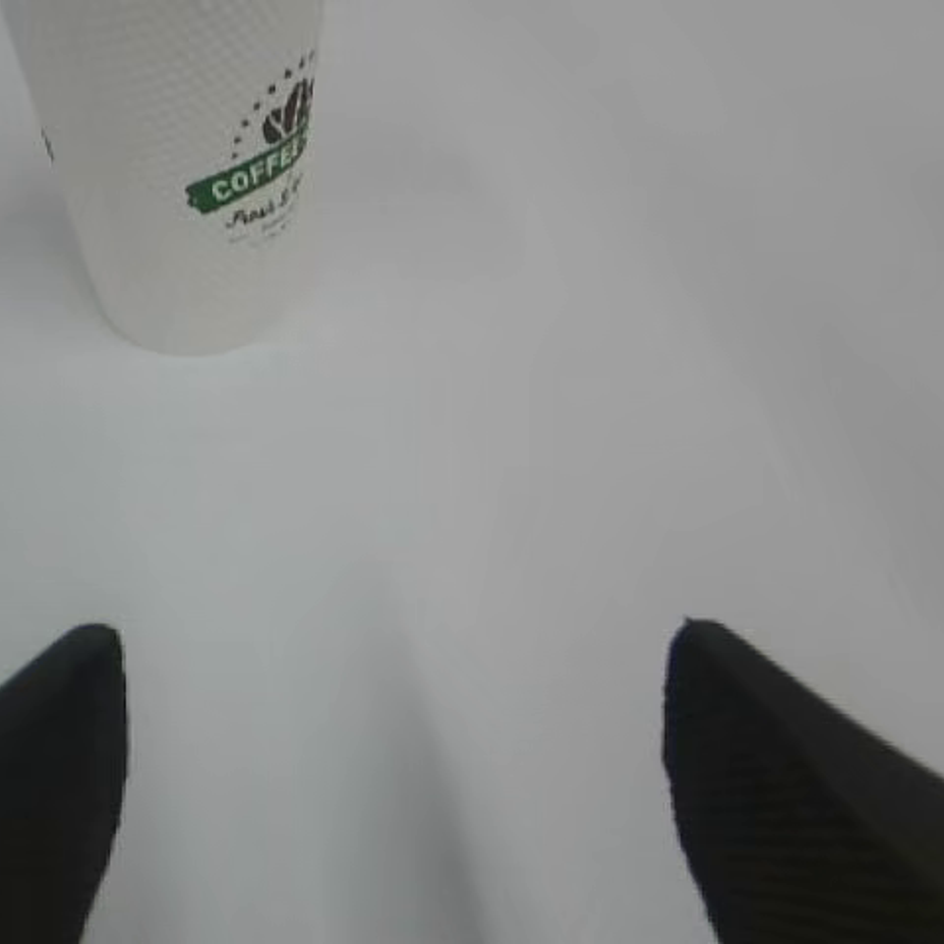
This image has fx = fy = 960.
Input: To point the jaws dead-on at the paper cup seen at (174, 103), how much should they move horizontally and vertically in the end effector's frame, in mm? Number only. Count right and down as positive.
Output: (-48, -65)
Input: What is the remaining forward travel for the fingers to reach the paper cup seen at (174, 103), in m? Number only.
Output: 0.128
